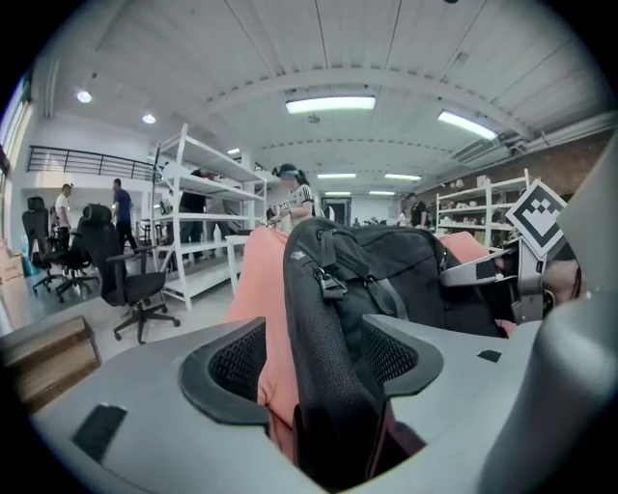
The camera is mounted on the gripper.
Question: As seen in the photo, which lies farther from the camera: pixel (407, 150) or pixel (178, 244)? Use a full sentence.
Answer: For pixel (407, 150) versus pixel (178, 244), the deeper object is pixel (407, 150).

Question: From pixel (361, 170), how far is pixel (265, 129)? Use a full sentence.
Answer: distance from pixel (361, 170) to pixel (265, 129) is roughly 3.54 m

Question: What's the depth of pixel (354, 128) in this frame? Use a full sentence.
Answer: The camera sees pixel (354, 128) at a depth of 2.50 m.

